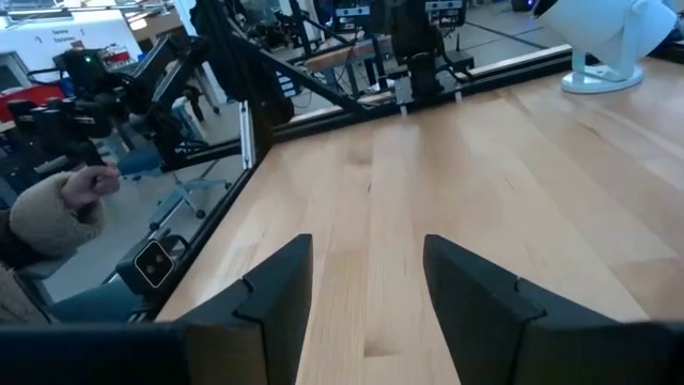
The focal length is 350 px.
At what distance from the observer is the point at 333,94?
2.317ft

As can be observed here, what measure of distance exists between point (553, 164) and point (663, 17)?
277mm

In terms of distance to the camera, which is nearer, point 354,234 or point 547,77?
point 354,234

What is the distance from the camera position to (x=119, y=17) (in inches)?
148.32

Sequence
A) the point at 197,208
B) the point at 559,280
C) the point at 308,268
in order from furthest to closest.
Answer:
the point at 197,208
the point at 559,280
the point at 308,268

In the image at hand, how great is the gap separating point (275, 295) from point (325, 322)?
0.247 m

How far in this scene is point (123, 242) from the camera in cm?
258.6

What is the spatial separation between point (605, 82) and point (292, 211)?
0.504 metres

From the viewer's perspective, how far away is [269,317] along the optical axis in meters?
0.060

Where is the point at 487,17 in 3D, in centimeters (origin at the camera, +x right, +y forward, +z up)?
(204.2, 477.6, 238.8)

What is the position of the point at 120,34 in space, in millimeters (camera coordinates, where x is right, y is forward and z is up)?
(-2412, 3773, 1702)

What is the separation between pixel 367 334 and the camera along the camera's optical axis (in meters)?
0.273

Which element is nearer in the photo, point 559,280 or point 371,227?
point 559,280

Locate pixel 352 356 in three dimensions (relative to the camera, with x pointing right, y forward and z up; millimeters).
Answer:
(9, 259, -124)

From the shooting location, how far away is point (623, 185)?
0.330 metres

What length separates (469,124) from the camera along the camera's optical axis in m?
0.561

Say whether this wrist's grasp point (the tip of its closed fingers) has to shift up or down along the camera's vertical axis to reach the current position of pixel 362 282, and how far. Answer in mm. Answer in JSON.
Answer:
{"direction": "down", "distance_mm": 68}

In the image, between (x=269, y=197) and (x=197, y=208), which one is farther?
(x=197, y=208)

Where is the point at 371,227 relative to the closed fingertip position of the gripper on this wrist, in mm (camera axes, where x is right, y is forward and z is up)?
(25, 287, -24)

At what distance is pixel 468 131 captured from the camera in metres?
0.538

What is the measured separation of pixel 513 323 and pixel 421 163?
0.443 m

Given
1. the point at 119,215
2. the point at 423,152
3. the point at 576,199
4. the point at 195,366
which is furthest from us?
the point at 119,215

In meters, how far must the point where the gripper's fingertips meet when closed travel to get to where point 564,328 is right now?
0.062

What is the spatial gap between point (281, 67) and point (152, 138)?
353mm

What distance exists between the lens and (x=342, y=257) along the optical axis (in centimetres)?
36.4

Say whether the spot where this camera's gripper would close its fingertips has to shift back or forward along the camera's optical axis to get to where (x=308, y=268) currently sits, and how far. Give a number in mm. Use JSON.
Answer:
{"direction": "back", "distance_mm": 17}

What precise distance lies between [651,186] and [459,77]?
0.453m
